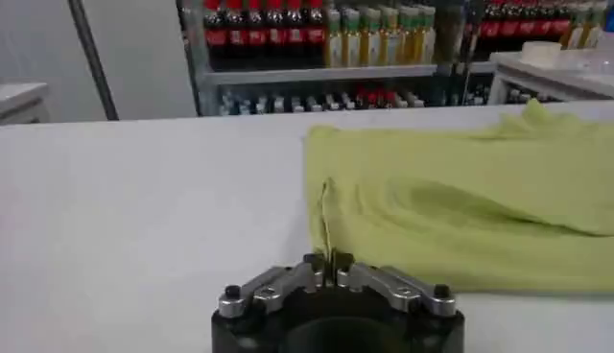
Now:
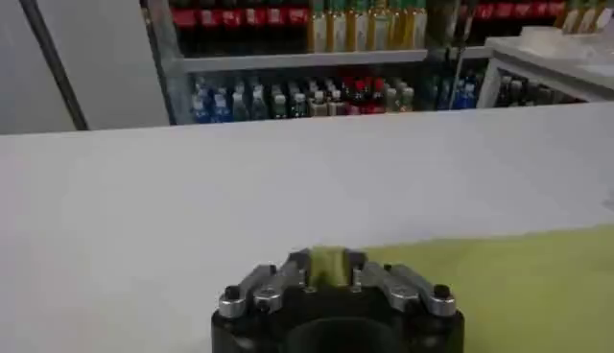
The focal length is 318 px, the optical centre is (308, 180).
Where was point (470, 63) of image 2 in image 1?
[478, 79]
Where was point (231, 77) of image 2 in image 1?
[256, 91]
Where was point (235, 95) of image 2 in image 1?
[258, 106]
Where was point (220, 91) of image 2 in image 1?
[245, 103]
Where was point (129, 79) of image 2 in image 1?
[163, 93]
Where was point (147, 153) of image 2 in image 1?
[190, 135]
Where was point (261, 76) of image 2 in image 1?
[282, 90]
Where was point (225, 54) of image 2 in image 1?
[251, 68]
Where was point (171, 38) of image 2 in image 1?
[204, 56]
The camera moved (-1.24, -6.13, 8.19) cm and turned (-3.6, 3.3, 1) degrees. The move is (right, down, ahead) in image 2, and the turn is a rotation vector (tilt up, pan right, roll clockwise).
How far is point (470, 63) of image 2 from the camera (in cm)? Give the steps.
In image 1: (478, 79)
Lens distortion: small
Corrected for the turn = (478, 79) rotated by (3.6, -3.3, -1) degrees = (457, 57)
Parallax in x = 457 − 470 = -13 px
Pixels from centre = 457 − 308 = 149 px
Depth = (focal length × move right − pixels from centre × move ahead) ÷ parallax = (318 × (-1.24) − 149 × 8.19) ÷ (-13) = (-394.32 − 1220.31) ÷ (-13) = -1614.63 ÷ (-13) = 124.2 cm
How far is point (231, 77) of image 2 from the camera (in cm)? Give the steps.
In image 1: (256, 91)
Lens distortion: small
Corrected for the turn = (256, 91) rotated by (3.6, -3.3, -1) degrees = (234, 69)
Parallax in y = 69 − 77 = -8 px, too small to triangulate
Depth ≈ 124.1 cm
